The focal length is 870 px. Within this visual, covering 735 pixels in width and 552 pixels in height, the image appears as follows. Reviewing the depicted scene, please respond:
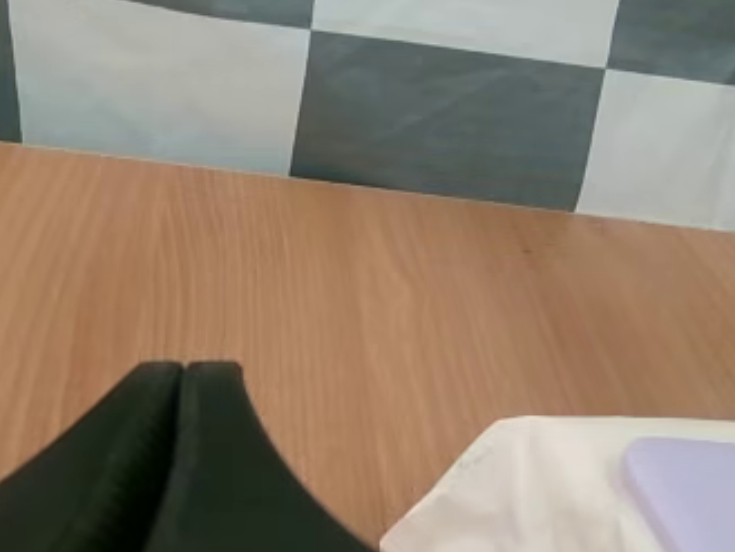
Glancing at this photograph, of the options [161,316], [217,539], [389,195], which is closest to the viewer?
[217,539]

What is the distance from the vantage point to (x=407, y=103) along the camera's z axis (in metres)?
0.451

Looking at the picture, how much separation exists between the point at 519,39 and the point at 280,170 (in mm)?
141

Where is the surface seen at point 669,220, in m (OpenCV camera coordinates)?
(0.166, -0.031, 0.494)

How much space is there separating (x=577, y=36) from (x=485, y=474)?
281mm

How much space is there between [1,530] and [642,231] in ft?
1.466

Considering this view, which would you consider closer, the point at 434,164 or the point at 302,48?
the point at 302,48

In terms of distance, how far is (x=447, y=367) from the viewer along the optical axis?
356 mm

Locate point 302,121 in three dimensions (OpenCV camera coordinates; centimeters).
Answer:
(-3.4, -8.0, 44.9)

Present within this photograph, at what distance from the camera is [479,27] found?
0.442 metres

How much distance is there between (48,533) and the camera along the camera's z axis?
7.4 cm

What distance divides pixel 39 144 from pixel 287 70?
141mm

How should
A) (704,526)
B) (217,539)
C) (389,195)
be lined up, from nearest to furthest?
(217,539) < (704,526) < (389,195)

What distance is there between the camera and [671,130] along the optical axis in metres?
0.477

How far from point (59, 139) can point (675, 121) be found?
33.1cm

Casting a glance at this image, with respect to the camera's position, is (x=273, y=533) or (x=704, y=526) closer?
(x=273, y=533)

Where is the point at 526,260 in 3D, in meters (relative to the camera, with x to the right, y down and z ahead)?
(0.077, -0.008, 0.434)

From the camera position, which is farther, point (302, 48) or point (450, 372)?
point (302, 48)

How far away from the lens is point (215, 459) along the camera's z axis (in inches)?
3.81

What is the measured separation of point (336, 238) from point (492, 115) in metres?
0.112

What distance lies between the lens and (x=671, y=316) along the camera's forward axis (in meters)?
0.417

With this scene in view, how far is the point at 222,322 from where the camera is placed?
351mm

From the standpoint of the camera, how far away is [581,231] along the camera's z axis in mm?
469
